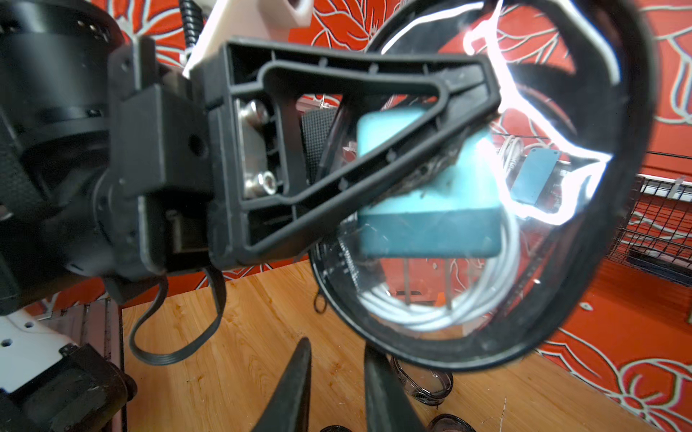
Q: Note to self: check how much farther the spot at pixel (145, 409) is from the camera than the spot at pixel (132, 91). (in cm)
A: 25.8 cm.
Q: Note to self: check how much farther the spot at pixel (591, 316) is from the camera than the spot at pixel (275, 377). (in cm)
A: 11.9 cm.
Q: Note to self: check how much farther the spot at pixel (57, 28) is from the camera than the spot at pixel (267, 411). (in cm)
A: 5.7 cm.
Q: Guess how far the spot at pixel (72, 403) is from the lens. (in cm)
A: 20.7 cm.
Q: distance the spot at pixel (132, 91) and the spot at pixel (145, 409)
(in cm)
A: 43.7 cm.
Q: Find the distance between the spot at pixel (57, 28) and the spot at pixel (72, 403). (in cm)
A: 26.9 cm.
